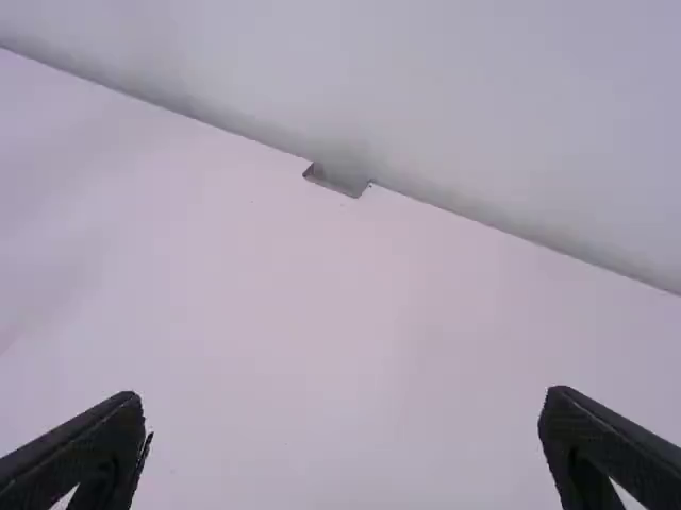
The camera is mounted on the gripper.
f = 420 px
> Tell me how much more distant the point at (196,209) is than the point at (83,339). (Unit: millimetres) A rough figure will do. Digits only.
96
> Give an estimate of the distance between the point at (83,339) and the point at (196,209). (Unit: millimetres) A rough figure will do. Digits only.
148
> Give me the depth of the point at (10,357). (Unit: millimetres) A rough figure will do. Digits only.
276
> How far does the point at (471,77) lie from the point of view of this shot? (Unit: millimetres) A rough figure will do. Digits only.
343
> depth of the point at (535,89)
(Unit: millimetres) A rough figure will do. Digits only.
328
> Judge whether the point at (87,69) lies more than 1000 millimeters away from the camera. Answer yes or no.
no
> Estimate how far from the lens the point at (126,180) is. (Unit: millimetres) A rough figure will do. Digits only.
404
> Please estimate how far the point at (87,69) lies from the point at (535,89). (Unit: millimetres) A rough figure will do. Digits only.
550
